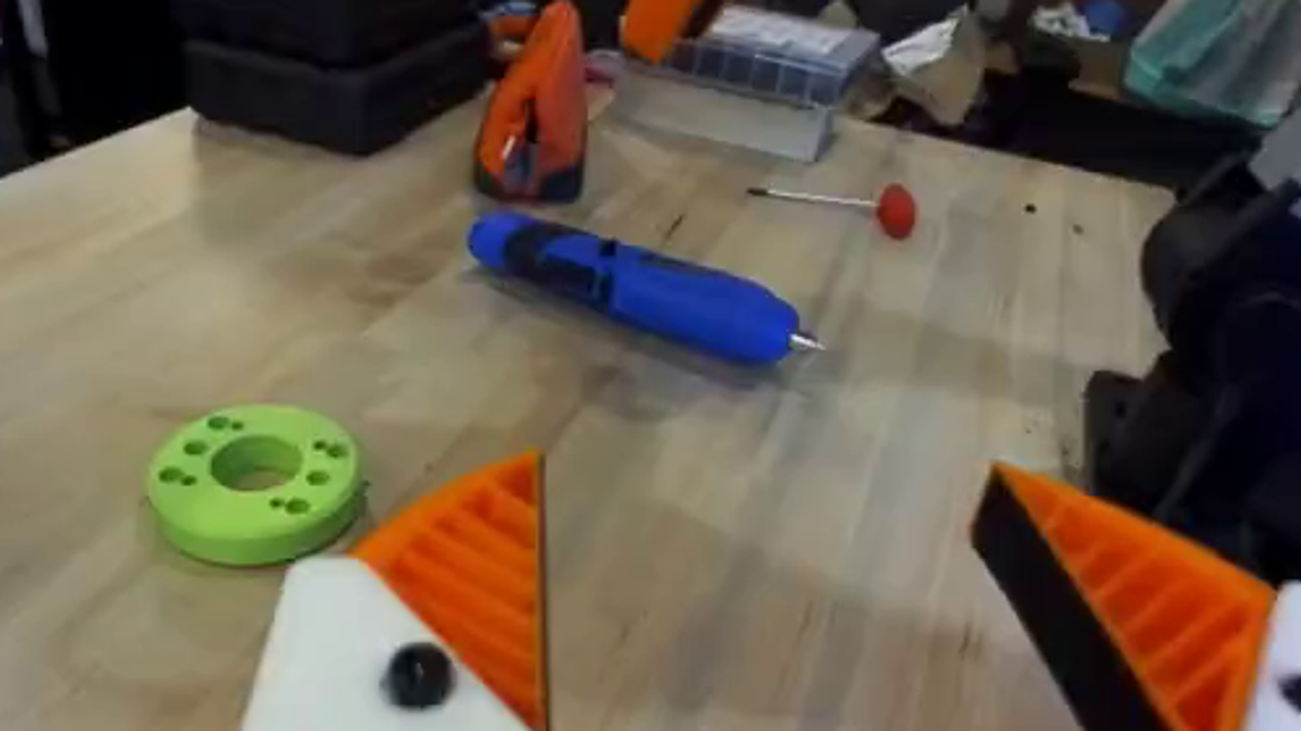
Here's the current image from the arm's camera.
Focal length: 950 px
> the blue screwdriver, width
Answer in cm.
4.4 cm.
> What's the end-to-end length of the blue screwdriver in cm?
21.9 cm.
> Give the 3D distance separating the lime-green disc at (254, 479) and the blue screwdriver at (641, 283). Answer in cm.
23.9 cm.
